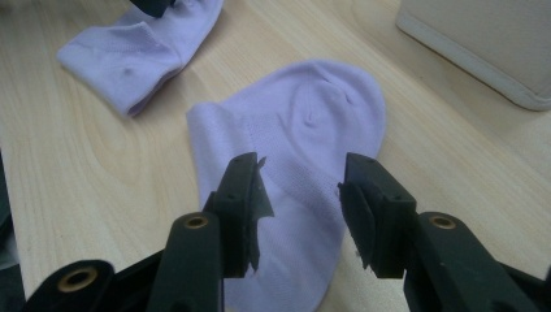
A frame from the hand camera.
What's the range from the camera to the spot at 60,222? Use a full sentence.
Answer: Measured from the camera, the spot at 60,222 is 14.5 cm away.
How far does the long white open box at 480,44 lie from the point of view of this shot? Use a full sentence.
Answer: From where the picture was taken, the long white open box at 480,44 is about 15.5 cm away.
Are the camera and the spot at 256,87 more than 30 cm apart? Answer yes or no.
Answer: no
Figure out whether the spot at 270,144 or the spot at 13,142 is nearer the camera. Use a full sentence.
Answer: In the comparison between the spot at 13,142 and the spot at 270,144, the closer to the camera is the spot at 270,144.
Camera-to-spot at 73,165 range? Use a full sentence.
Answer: In camera coordinates, the spot at 73,165 has a depth of 16.2 cm.
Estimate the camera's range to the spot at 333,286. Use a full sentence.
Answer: The distance from the camera to the spot at 333,286 is 12.1 cm.
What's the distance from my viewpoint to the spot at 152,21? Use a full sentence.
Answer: By my estimate, the spot at 152,21 is 20.6 cm from the camera.
